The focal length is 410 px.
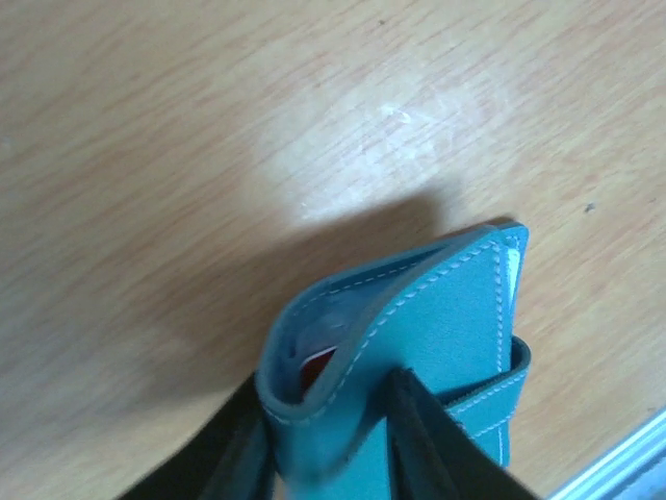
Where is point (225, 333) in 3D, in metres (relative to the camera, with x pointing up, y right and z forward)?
(-0.019, -0.023, 0.091)

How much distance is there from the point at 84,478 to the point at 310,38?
108mm

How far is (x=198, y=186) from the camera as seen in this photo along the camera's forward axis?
0.239 ft

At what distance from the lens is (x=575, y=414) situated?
19.7 cm

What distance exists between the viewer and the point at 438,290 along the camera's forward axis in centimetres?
8.5

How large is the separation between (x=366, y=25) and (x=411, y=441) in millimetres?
72

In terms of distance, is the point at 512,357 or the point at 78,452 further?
the point at 512,357

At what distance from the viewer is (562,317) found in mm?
146

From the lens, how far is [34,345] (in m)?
0.075

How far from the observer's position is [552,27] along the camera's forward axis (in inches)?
3.37

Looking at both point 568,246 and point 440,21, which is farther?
point 568,246

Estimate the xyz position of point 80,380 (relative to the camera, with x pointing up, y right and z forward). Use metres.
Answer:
(-0.027, -0.051, 0.082)

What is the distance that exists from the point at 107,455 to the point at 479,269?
95mm

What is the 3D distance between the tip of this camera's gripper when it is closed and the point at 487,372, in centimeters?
4.0

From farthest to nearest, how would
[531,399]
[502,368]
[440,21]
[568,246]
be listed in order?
[531,399], [568,246], [502,368], [440,21]

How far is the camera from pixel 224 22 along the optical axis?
6.2 centimetres

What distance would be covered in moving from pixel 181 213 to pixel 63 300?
0.087 ft

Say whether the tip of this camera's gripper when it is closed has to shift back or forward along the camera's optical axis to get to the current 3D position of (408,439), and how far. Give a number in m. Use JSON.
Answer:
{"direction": "back", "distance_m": 0.025}

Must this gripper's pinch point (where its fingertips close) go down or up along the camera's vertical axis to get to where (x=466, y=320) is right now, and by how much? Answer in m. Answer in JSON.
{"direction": "up", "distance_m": 0.017}

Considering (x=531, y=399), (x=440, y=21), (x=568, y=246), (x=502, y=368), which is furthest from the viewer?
(x=531, y=399)

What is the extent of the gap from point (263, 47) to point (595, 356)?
183 millimetres

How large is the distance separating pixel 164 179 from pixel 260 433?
0.049m

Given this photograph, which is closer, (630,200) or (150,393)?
(150,393)

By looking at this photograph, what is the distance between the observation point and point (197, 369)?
0.092 m

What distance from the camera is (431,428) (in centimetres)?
6.5

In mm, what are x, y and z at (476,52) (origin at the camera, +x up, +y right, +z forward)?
(39, 29, 81)

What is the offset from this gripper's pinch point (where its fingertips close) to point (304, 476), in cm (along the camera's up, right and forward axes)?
(-1.0, -0.5, -1.8)
